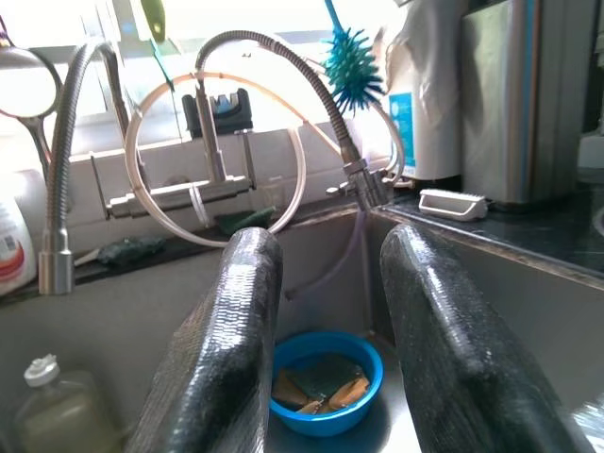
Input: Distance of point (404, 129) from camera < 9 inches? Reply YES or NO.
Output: NO
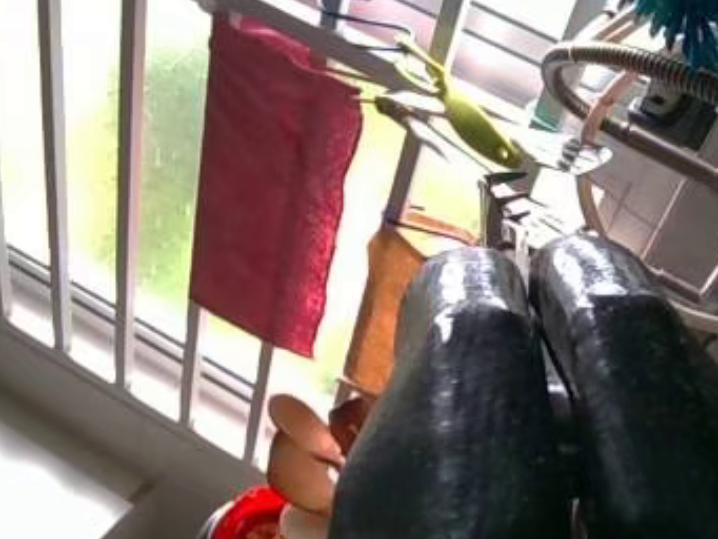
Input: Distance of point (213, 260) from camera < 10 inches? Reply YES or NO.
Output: NO
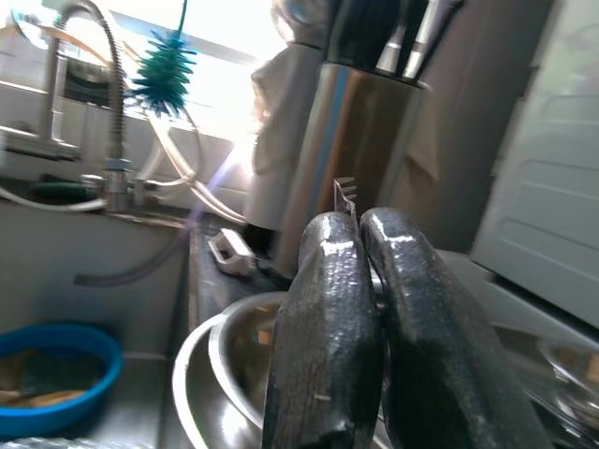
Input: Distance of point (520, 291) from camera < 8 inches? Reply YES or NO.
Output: NO
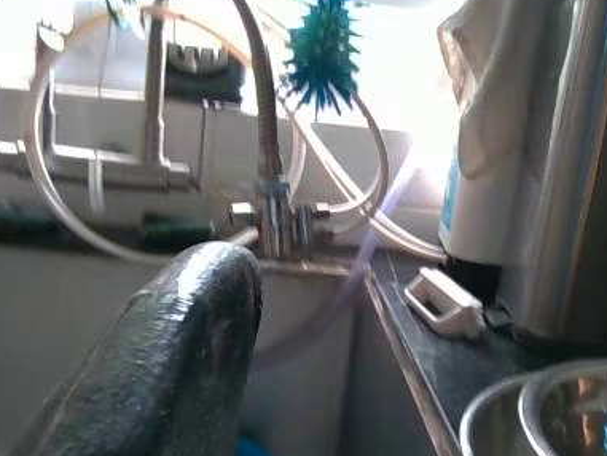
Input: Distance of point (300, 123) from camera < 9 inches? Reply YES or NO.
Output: NO
